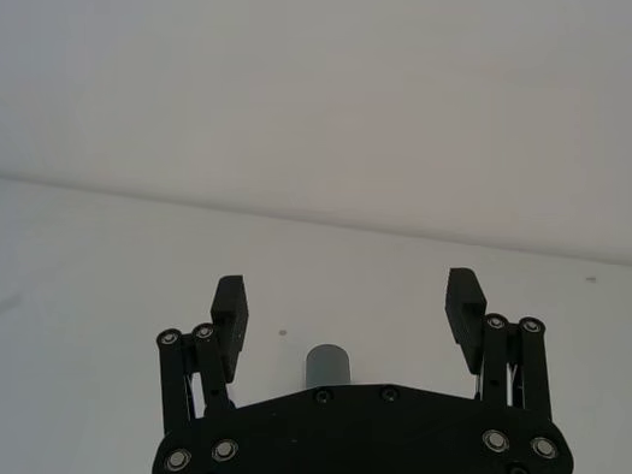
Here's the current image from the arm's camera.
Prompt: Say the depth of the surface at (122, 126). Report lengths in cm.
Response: 45.5 centimeters

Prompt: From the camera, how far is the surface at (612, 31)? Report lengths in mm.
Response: 315 millimeters

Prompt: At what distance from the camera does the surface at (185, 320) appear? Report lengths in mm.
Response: 358 millimeters

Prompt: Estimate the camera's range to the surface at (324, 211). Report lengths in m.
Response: 0.456 meters

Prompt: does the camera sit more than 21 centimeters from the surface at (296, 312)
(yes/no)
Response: yes

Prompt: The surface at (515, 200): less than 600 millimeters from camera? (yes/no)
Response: yes

